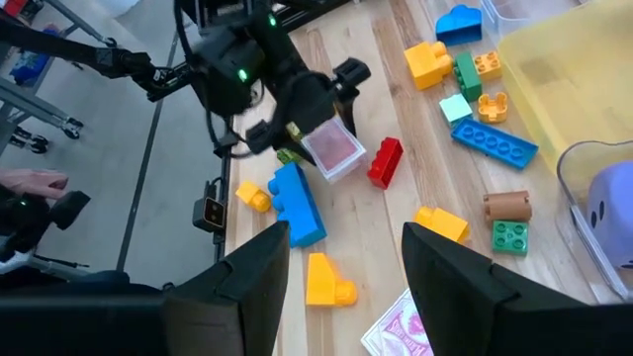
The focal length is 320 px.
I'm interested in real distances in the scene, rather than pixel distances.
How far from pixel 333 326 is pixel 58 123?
12.142ft

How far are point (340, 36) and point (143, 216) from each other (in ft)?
6.297

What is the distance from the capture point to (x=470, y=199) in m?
0.390

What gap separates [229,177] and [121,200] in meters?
2.079

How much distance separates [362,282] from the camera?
40.3cm

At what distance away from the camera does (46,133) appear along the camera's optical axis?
3411 mm

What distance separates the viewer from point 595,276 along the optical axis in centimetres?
30.6

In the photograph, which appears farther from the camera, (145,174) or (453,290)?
(145,174)

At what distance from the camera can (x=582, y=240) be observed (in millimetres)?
322

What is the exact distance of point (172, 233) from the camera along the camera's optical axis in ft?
6.150

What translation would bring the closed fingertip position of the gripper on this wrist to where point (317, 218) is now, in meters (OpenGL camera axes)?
(-0.010, -0.035, -0.348)

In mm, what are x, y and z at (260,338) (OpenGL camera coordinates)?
(-13, -36, -73)

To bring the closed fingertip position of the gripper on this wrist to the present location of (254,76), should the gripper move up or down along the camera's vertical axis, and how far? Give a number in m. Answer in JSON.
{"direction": "up", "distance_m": 0.125}

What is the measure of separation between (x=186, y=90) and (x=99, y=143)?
1.002 m

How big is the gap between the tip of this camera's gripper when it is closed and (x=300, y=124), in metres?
0.263

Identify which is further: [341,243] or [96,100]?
[96,100]

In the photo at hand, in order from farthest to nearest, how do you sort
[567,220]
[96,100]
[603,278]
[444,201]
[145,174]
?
[96,100] > [145,174] > [444,201] > [567,220] > [603,278]

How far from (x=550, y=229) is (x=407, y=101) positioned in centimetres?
25.9

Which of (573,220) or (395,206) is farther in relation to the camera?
(395,206)

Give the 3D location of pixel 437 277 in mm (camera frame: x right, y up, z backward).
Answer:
(30, -24, -80)

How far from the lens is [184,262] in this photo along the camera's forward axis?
1.730 meters

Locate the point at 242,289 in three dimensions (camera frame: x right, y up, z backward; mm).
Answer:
(-14, -21, -62)

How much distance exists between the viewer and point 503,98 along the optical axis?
1.341 ft

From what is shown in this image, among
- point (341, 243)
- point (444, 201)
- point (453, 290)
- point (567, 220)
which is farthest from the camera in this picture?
point (341, 243)

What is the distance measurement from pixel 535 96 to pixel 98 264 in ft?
8.042

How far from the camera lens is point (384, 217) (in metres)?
0.429

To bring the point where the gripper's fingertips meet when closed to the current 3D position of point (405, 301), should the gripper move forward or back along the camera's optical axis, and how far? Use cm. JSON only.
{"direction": "forward", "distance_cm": 24.7}
